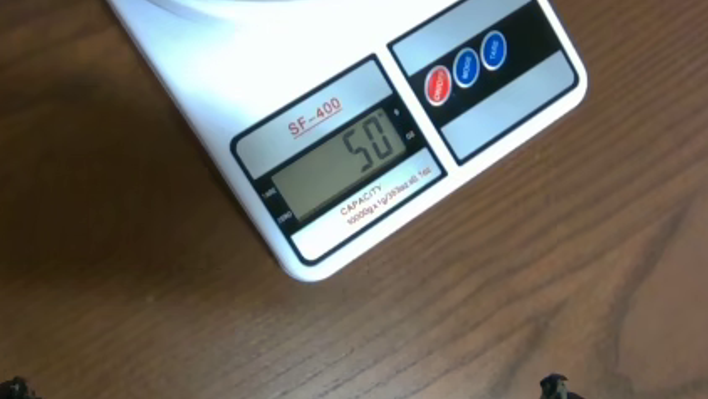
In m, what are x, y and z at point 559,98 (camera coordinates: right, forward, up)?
(0.085, 0.240, 0.042)

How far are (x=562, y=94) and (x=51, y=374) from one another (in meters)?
0.23

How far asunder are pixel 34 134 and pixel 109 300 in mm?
70

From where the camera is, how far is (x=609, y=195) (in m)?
0.26

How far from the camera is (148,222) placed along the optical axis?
201 mm

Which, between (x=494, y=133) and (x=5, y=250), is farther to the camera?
(x=494, y=133)

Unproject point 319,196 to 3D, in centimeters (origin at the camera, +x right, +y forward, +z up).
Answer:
(-1.3, 20.3, 0.1)

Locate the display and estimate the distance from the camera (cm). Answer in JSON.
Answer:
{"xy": [338, 160], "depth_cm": 20.6}

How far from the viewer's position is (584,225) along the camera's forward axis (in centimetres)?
25.0

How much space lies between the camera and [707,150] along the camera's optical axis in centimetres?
27.4

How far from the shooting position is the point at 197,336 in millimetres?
198

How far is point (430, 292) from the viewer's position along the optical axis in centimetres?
22.6

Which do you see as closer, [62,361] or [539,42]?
[62,361]

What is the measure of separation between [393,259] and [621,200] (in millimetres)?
111

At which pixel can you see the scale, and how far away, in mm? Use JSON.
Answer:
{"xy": [254, 62], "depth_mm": 200}

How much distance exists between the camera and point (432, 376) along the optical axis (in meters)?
0.22

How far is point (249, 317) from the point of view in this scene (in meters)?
0.20

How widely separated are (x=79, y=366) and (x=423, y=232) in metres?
0.14

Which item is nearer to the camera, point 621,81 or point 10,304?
point 10,304
